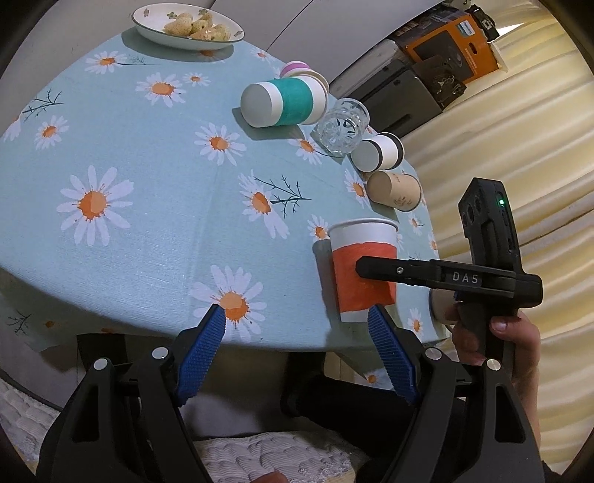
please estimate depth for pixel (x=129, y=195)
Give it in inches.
It's roughly 5.3 in from the lens.

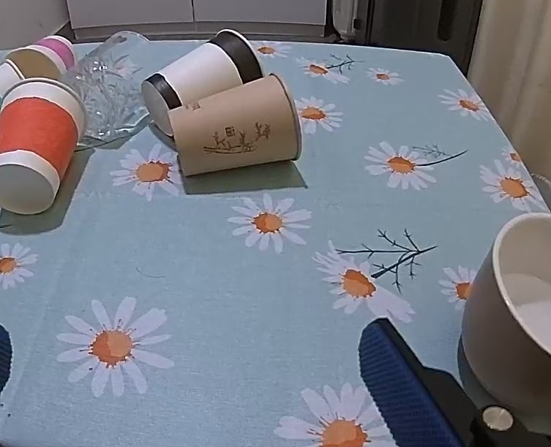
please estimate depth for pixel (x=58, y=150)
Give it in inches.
It's roughly 11.5 in from the lens.

